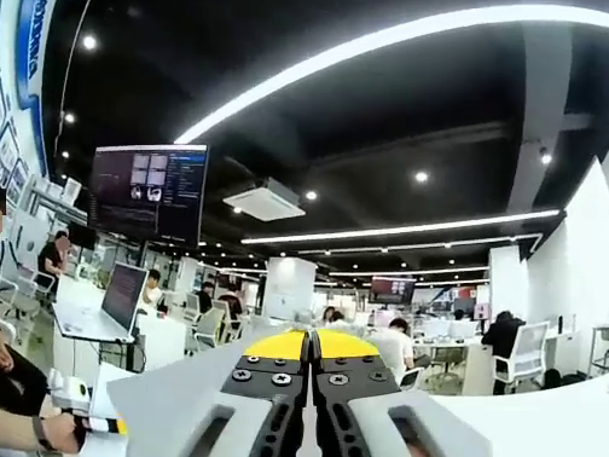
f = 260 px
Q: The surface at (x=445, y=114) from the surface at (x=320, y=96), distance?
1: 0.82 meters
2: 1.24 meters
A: 2
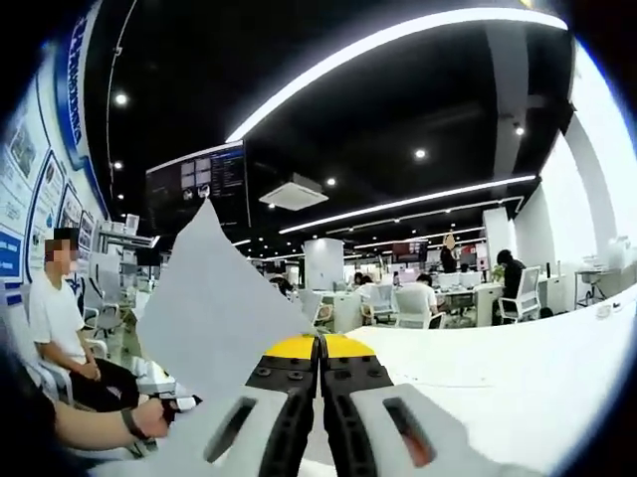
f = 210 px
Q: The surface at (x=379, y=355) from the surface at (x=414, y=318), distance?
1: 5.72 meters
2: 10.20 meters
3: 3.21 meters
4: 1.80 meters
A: 4
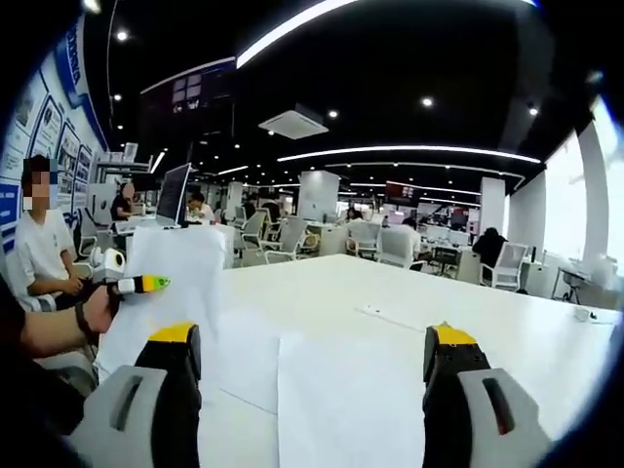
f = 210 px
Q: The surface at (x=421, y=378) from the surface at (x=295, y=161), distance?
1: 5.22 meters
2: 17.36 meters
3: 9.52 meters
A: 1
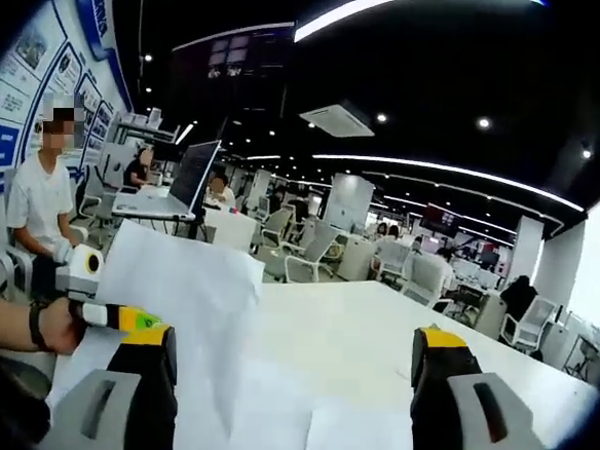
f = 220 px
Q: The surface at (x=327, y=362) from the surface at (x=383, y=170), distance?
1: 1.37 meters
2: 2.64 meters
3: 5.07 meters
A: 3
